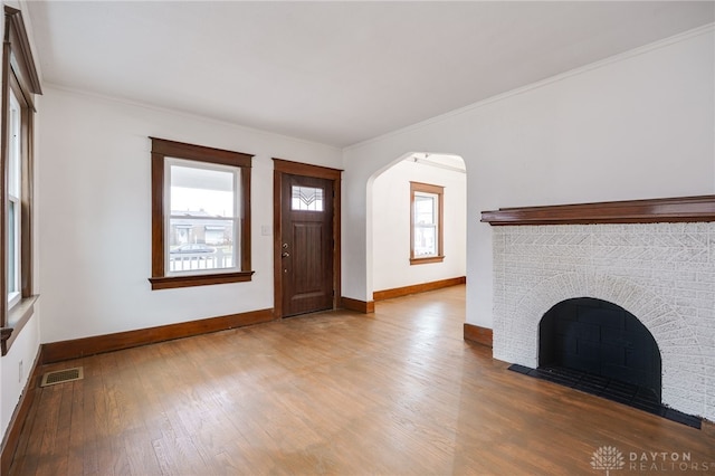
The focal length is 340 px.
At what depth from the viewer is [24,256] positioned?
2.89 meters

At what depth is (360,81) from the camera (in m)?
3.13

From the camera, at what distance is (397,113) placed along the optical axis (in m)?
3.99

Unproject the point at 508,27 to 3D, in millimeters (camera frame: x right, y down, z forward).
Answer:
(1049, -1460, 2348)

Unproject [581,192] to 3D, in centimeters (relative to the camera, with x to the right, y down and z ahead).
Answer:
(197, -40, 297)

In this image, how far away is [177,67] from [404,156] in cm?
285

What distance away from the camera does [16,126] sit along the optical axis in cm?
267

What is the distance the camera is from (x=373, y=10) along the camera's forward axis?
7.09ft

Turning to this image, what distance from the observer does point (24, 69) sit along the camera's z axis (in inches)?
96.1

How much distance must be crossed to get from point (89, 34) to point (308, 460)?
3185mm

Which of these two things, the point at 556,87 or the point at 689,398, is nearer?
the point at 689,398

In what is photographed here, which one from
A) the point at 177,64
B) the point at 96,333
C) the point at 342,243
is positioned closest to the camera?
the point at 177,64

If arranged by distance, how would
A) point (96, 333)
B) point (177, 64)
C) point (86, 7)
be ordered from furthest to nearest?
point (96, 333) > point (177, 64) > point (86, 7)

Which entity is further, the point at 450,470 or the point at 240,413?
the point at 240,413

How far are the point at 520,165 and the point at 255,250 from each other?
3384 millimetres

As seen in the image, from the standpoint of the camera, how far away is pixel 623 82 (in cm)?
273

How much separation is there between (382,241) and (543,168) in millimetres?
3398

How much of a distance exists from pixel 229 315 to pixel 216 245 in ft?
3.03

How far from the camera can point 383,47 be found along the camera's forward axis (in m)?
2.57

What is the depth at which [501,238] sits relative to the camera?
10.9 feet

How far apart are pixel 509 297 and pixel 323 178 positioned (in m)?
3.30

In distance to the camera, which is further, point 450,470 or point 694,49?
point 694,49

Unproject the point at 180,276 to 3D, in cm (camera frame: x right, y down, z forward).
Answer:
(-208, 45, 398)
